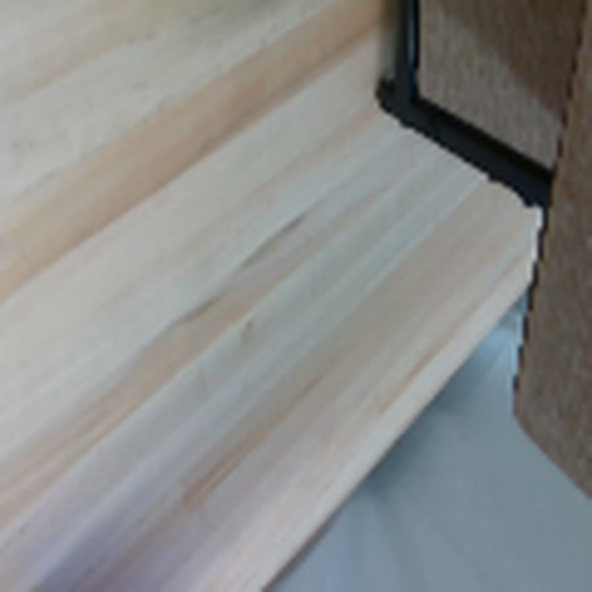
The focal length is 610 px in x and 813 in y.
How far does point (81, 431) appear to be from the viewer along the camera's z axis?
40.4 cm

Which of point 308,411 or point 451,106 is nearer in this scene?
point 451,106

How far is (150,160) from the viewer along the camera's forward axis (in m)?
0.38

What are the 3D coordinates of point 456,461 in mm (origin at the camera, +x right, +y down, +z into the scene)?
(188, 146, 717)

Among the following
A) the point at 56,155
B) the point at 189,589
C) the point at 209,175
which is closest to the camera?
the point at 56,155

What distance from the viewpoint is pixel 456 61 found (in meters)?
0.44

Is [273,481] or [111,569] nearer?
[111,569]

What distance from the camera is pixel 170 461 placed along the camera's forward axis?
18.57 inches

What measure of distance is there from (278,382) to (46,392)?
0.21 metres

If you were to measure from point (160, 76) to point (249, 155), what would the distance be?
8.5cm

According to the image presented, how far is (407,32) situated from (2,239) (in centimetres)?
29.8

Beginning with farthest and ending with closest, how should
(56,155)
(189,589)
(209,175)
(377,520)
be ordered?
(377,520) → (189,589) → (209,175) → (56,155)

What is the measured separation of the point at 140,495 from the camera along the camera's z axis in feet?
1.51

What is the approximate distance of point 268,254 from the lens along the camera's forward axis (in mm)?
475

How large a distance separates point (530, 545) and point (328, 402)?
0.26 m

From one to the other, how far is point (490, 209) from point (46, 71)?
522 mm

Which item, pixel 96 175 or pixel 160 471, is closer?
pixel 96 175

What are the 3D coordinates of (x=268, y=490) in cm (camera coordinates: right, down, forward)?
(-2.6, 13.8, 57.6)

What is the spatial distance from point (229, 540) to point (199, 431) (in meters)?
0.11

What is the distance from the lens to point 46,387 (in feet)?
1.23

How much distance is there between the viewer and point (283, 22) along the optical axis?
0.41 m

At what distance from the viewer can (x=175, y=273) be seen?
16.45 inches

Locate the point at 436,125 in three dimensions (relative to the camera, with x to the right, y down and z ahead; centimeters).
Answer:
(10.6, -9.6, 46.3)
